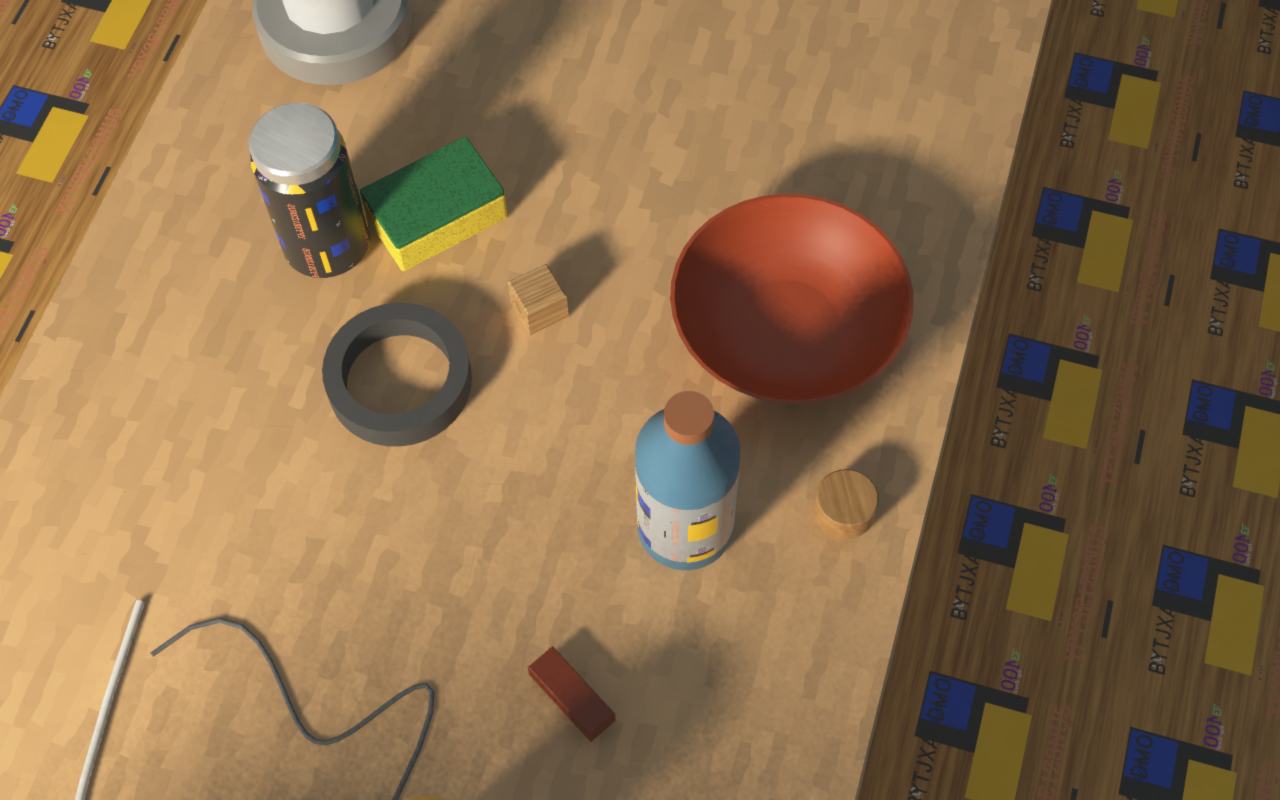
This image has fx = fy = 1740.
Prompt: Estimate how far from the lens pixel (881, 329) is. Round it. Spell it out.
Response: forty-nine inches

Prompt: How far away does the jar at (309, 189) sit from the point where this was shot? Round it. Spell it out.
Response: forty-seven inches

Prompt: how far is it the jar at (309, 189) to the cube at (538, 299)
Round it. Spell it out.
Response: seven inches

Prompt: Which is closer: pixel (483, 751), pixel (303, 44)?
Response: pixel (483, 751)

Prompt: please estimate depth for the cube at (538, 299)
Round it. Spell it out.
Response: forty-nine inches

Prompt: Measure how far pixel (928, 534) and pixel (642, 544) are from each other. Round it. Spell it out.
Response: twenty-nine inches

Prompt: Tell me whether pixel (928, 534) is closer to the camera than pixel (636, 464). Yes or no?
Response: no

